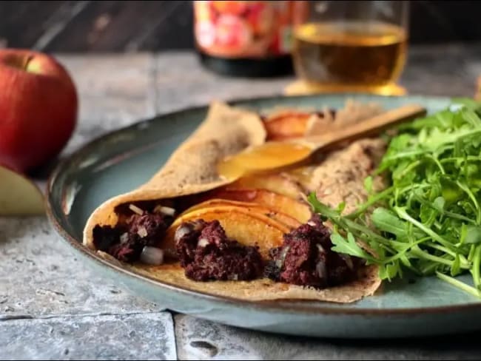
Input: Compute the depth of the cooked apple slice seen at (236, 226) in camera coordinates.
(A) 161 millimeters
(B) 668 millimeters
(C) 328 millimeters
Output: (B) 668 millimeters
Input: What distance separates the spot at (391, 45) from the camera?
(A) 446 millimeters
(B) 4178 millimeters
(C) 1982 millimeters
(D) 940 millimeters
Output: (D) 940 millimeters
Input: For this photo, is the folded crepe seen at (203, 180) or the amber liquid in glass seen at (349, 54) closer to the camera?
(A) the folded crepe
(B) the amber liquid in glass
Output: (A) the folded crepe
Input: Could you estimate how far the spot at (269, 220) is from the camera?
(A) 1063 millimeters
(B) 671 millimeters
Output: (B) 671 millimeters
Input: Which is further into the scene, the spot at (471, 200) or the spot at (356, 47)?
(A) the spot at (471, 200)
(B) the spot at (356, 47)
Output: (B) the spot at (356, 47)
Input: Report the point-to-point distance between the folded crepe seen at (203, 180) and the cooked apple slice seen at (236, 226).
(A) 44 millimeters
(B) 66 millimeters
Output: (B) 66 millimeters
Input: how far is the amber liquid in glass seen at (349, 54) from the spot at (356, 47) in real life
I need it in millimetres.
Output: 7 millimeters
